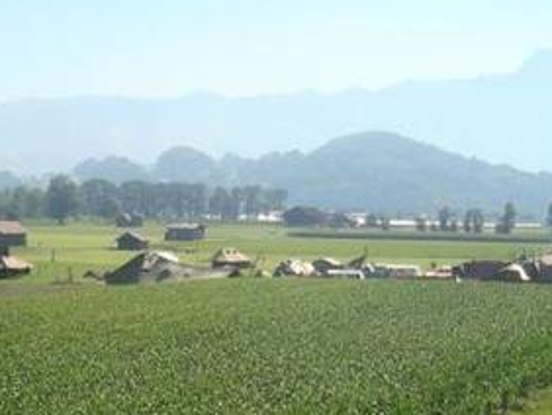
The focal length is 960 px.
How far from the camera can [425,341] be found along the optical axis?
5199 centimetres

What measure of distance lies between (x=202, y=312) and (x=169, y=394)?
30.3 metres

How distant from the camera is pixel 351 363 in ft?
143

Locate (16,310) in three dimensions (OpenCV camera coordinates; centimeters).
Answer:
(-1763, 704, 6523)

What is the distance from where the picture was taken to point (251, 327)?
188ft

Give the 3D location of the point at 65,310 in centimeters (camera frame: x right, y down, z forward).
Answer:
(-1464, 721, 6670)

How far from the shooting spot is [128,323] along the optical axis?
59468 millimetres

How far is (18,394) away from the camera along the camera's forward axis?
35.3 metres

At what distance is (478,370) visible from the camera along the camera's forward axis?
42698 mm

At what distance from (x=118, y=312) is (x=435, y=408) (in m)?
35.0

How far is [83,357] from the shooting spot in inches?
1782

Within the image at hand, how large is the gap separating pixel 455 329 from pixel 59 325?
23.9 meters

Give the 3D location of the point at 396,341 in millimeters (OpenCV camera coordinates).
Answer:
(6585, 7348, 51726)

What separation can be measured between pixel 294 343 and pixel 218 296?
96.0 feet

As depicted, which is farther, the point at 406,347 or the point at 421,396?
the point at 406,347

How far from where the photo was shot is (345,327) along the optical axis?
5776cm

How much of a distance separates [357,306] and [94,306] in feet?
63.7

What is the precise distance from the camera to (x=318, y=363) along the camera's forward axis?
43681mm

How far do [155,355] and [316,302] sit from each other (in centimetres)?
2926
